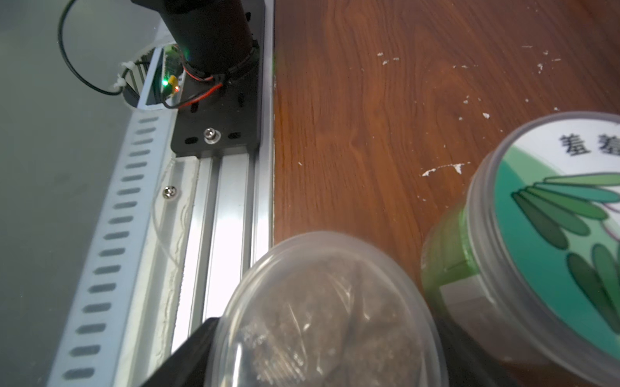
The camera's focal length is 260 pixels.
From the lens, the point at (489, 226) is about 0.088 meters away.
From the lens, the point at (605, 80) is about 0.214 meters away.
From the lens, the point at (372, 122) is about 0.216 meters away.
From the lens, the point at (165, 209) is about 0.200 meters away.
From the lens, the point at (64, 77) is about 0.275 meters away.
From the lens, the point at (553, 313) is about 0.074 meters away.
